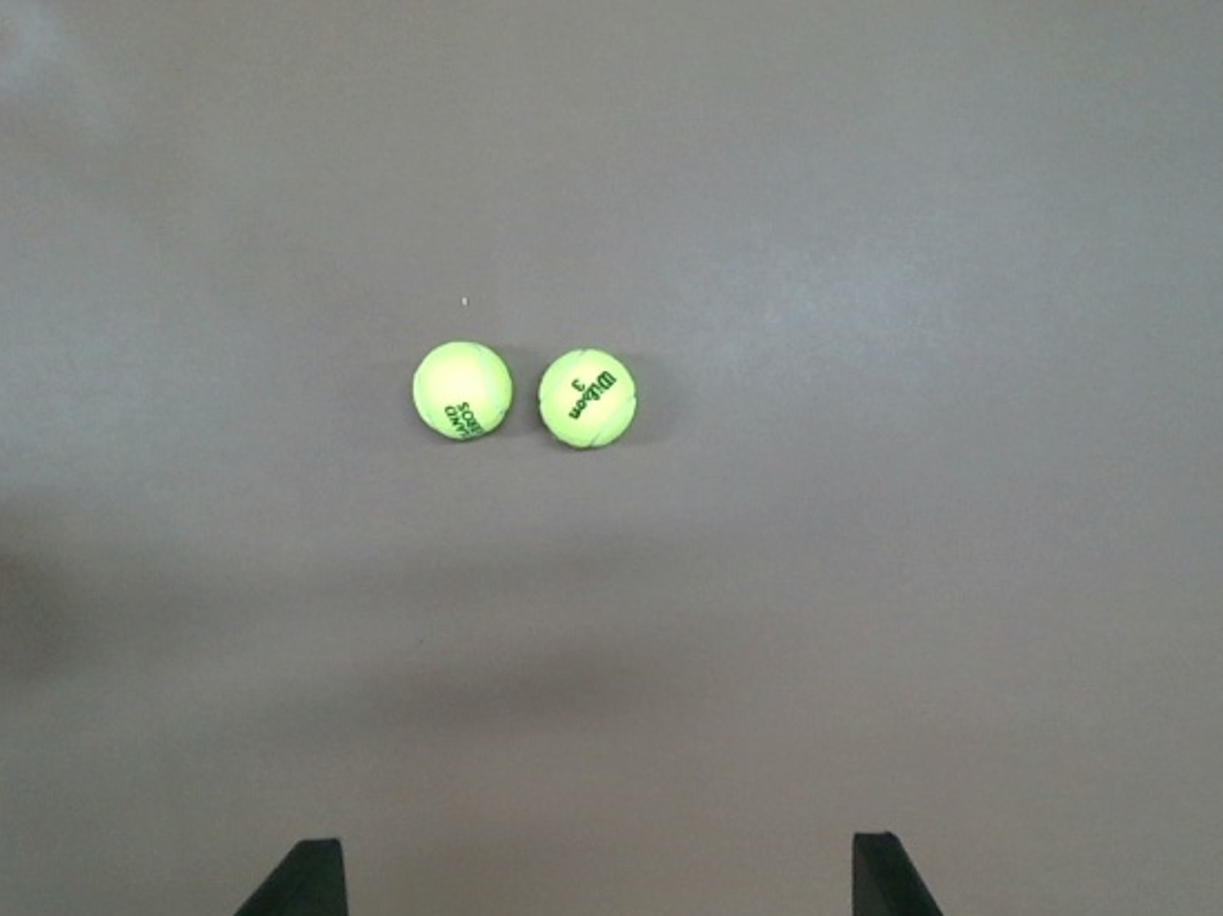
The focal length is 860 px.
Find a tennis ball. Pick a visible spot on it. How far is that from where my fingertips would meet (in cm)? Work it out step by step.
Where the fingertips would meet: at (600, 850), depth ≈ 16.4 cm
Tennis ball: at (461, 379), depth ≈ 58.1 cm
Ahead = object depth - fingertip depth = 58.1 - 16.4 = 41.7 cm
Right of the fingertips ≈ -12.1 cm
Down from the fingertips ≈ -16.7 cm
Distance = √(ahead² + right² + down²) = √(41.7² + (-12.1)² + (-16.7)²) = 46.5 cm
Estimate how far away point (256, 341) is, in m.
0.64
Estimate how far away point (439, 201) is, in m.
0.62
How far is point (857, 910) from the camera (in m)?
0.16
